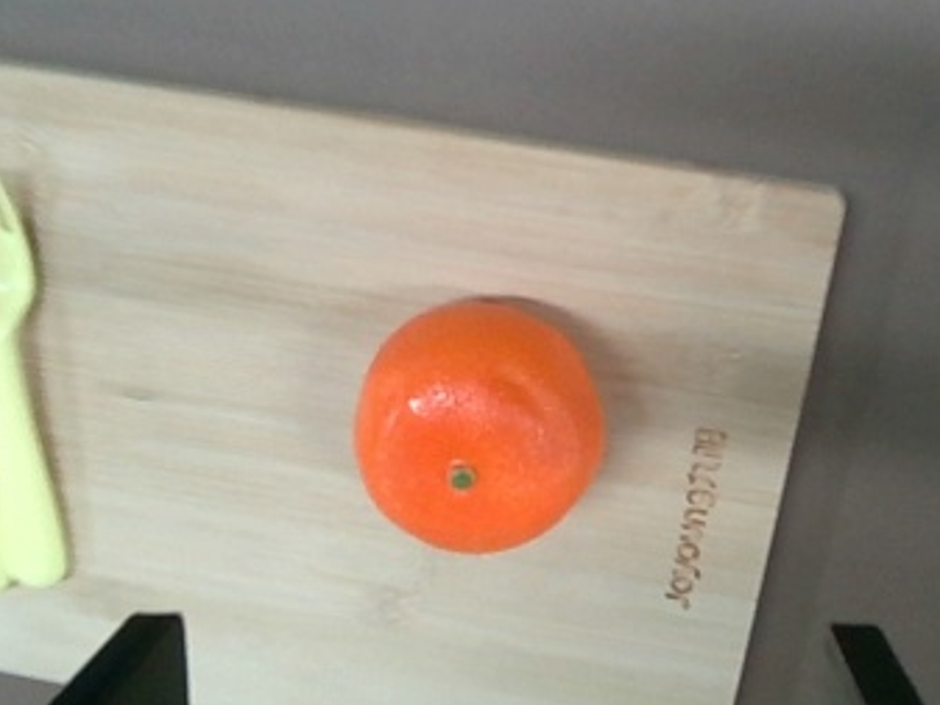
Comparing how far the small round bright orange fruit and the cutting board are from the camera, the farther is the cutting board.
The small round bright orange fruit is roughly 0.074 m across.
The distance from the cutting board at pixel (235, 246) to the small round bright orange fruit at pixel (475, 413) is 0.107 m.
